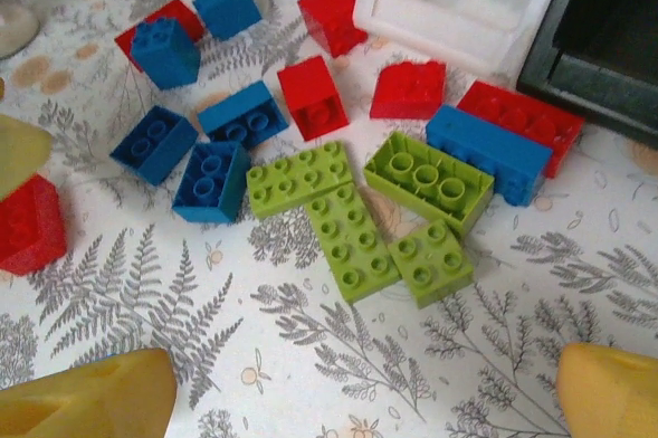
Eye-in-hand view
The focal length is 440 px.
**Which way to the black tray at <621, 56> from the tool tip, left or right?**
right

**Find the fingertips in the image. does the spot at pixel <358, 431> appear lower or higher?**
Lower

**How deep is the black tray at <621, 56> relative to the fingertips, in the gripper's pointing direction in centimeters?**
20.7

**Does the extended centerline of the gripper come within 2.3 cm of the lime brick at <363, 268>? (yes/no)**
No

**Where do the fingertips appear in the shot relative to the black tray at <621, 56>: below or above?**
Below

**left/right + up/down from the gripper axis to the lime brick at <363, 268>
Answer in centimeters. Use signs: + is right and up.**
+0.1, -5.5

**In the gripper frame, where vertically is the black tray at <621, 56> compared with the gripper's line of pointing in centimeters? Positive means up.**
+4.1

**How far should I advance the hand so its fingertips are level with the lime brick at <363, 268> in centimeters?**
12.1

